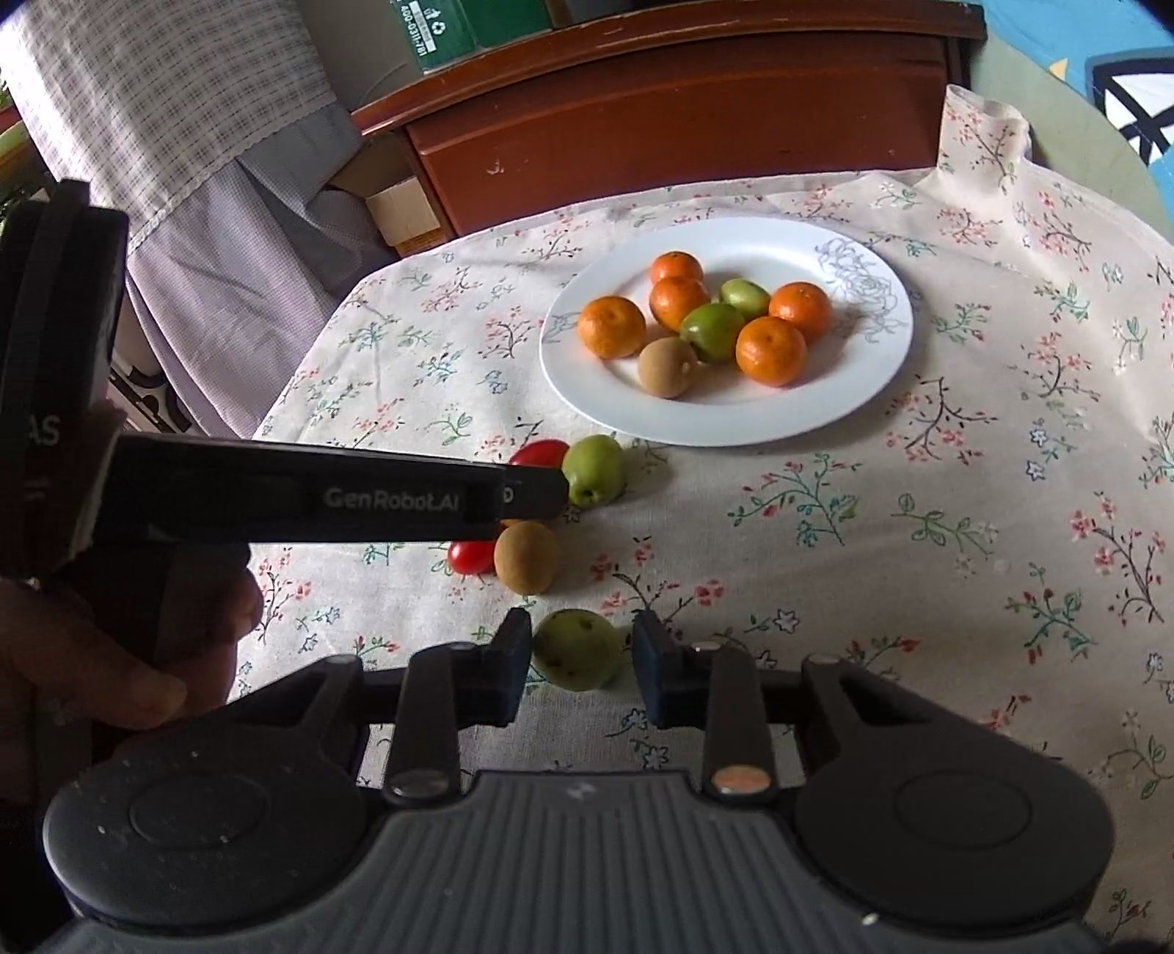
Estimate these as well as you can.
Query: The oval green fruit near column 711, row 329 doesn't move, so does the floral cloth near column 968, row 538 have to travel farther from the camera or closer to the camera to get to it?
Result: farther
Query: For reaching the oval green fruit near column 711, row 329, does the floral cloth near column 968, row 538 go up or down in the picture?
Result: up
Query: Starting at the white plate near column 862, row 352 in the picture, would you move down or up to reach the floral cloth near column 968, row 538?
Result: down
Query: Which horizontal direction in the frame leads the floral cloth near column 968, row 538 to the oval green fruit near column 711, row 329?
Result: left
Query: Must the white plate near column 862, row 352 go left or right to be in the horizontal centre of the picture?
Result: left
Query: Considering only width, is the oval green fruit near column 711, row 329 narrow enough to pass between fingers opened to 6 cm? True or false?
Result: true
